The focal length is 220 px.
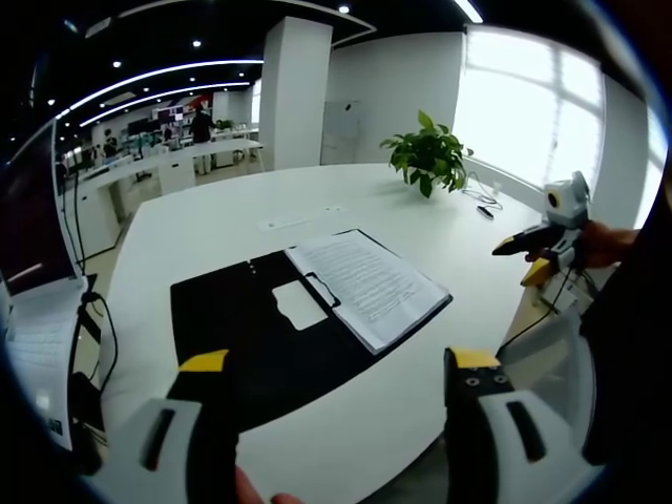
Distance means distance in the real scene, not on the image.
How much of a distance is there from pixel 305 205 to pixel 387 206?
30.2 centimetres

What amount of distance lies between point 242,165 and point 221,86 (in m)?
4.00

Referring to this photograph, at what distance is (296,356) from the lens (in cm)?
28.7

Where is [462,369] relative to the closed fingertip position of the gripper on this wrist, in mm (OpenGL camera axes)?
(50, 8, 41)

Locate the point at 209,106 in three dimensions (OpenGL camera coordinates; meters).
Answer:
(-4.368, 4.923, -5.326)

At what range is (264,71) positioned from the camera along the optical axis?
221.0 cm

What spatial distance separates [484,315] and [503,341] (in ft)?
0.24

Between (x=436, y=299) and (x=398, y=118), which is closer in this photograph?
(x=436, y=299)

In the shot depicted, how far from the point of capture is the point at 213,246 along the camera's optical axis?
1.609ft

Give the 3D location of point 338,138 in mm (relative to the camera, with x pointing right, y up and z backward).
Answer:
(-1, 1921, -3385)

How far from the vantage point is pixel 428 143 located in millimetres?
826

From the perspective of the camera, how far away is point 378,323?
0.34 m

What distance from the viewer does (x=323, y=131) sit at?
3.43 m

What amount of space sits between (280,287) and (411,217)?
20.37 inches

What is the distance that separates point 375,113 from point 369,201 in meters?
2.62

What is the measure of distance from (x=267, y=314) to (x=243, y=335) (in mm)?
57

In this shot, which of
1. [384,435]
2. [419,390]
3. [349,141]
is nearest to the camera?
[384,435]

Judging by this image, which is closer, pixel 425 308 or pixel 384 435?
pixel 384 435

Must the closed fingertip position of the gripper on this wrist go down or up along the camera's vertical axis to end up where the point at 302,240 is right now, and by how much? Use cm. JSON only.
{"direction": "up", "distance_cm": 8.6}

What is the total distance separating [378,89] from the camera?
248.1cm

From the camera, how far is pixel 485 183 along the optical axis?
1.94 metres

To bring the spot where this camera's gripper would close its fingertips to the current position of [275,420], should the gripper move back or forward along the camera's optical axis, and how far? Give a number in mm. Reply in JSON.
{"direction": "forward", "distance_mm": 89}

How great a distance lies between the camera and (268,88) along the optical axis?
225.3 centimetres

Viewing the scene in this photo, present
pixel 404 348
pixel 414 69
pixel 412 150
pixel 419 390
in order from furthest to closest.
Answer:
1. pixel 414 69
2. pixel 412 150
3. pixel 404 348
4. pixel 419 390

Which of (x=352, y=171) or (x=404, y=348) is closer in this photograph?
(x=404, y=348)

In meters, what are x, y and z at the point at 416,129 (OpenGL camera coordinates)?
(0.974, 1.538, -2.355)

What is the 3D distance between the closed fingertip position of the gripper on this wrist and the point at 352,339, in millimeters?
219
